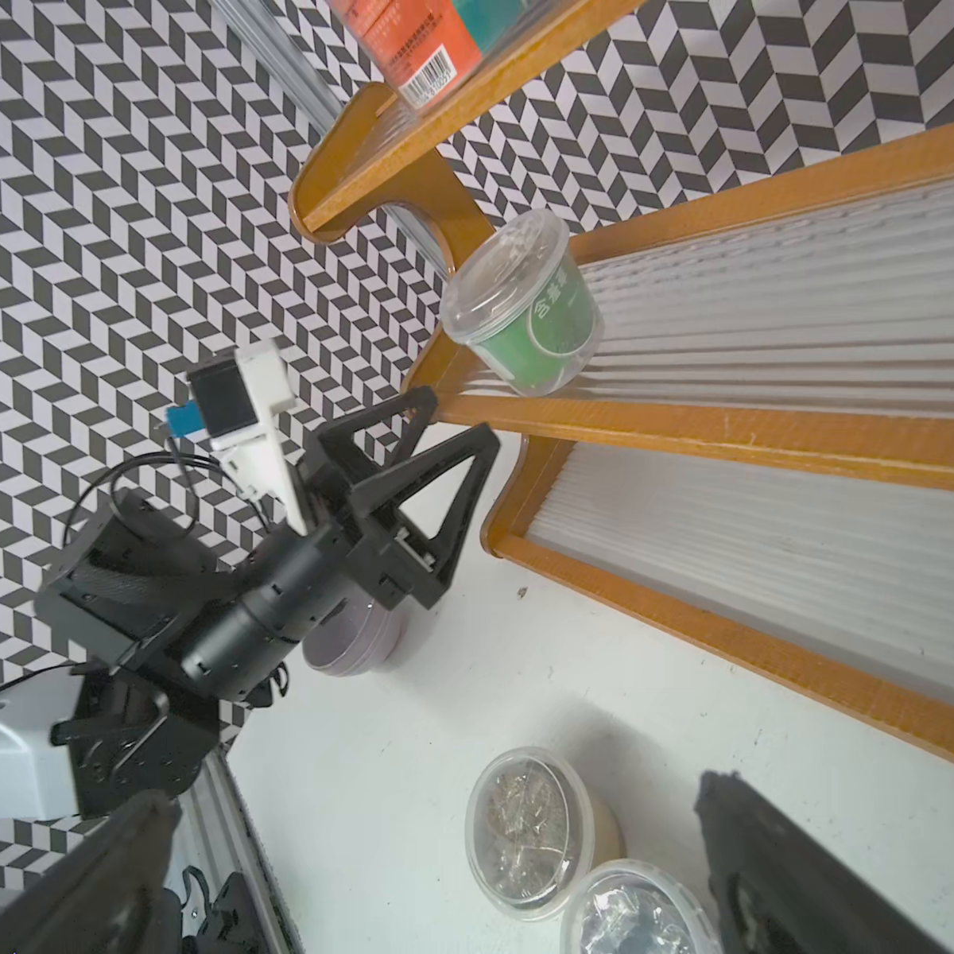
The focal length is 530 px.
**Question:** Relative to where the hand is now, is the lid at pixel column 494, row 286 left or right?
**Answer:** Right!

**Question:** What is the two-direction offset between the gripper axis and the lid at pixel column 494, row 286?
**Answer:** 4.5 cm right; 5.7 cm up

